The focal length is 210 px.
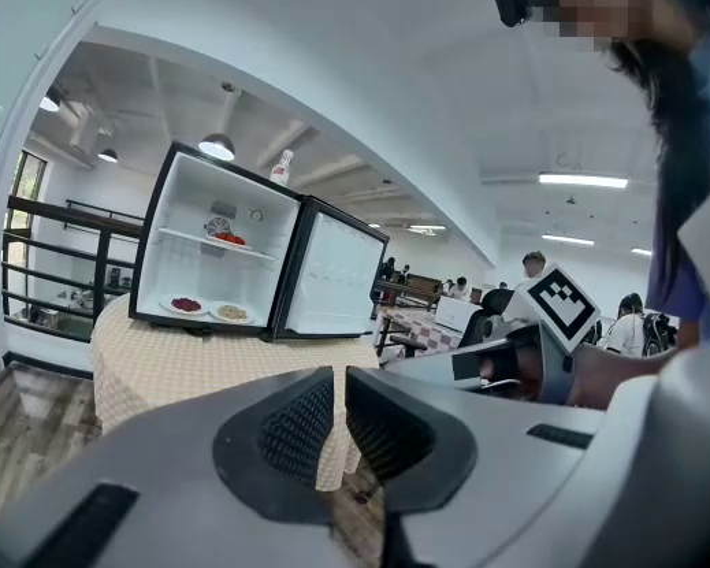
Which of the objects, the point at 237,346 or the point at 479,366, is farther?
the point at 237,346

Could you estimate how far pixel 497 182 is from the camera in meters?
3.342

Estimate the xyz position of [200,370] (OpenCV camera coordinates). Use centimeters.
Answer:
(-34.4, 20.5, 38.3)

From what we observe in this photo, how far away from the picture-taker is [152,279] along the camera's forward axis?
456mm

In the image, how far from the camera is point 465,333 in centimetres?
121.5

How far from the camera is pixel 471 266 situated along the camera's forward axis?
16.720ft

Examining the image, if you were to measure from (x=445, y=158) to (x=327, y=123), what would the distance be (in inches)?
78.09

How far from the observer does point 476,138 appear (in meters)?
2.572

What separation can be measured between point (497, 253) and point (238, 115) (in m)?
6.855

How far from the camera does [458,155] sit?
2.797m

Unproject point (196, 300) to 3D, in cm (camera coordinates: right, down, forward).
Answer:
(-50.0, 6.3, 55.0)

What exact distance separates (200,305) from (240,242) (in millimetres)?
232

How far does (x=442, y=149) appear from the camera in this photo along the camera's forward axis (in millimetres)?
2475

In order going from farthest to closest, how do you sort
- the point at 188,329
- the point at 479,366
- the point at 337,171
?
1. the point at 337,171
2. the point at 188,329
3. the point at 479,366

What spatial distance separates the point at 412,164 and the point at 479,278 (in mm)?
4318

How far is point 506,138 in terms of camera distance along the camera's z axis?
2.355 meters

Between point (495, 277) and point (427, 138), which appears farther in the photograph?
point (495, 277)

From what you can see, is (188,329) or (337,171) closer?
(188,329)

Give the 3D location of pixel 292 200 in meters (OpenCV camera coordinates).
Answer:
(-0.194, -0.259, 0.589)

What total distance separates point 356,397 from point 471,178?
4241mm

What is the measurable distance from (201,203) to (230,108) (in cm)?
347.3

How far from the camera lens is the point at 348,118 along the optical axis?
1.449 m

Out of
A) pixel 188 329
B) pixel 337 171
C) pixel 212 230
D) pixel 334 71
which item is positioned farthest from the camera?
pixel 337 171
